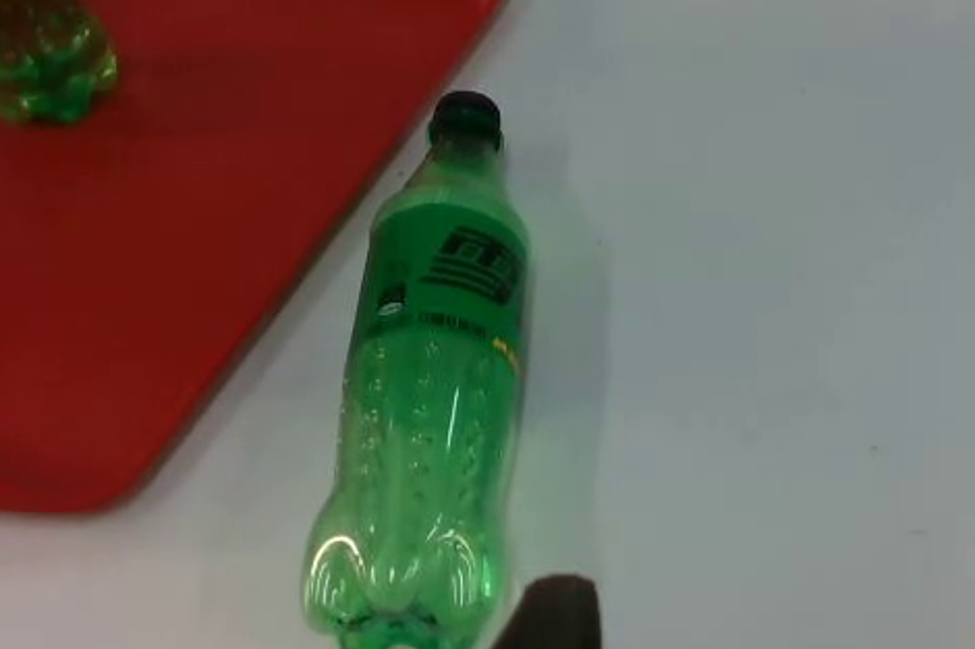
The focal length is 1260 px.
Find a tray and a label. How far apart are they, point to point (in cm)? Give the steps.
Tray: at (287, 5), depth ≈ 64.5 cm
Label: at (447, 268), depth ≈ 44.9 cm
Difference in the image plane ≈ 18.0 cm
Depth difference = 64.5 - 44.9 = 19.6 cm
Straight-line distance = √(difference in the image plane² + depth difference²) = √(18.0² + 19.6²) = 26.6 cm
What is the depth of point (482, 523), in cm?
41.5
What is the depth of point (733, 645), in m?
0.41
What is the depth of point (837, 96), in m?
0.59
